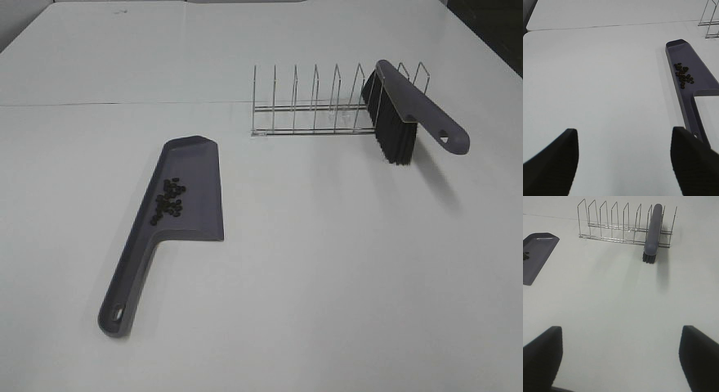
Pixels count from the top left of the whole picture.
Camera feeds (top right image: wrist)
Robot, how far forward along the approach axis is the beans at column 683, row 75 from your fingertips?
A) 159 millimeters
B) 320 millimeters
B

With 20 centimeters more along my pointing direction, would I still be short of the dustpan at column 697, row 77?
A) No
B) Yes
B

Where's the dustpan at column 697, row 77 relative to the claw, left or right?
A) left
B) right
B

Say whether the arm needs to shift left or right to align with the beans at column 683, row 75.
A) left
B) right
B

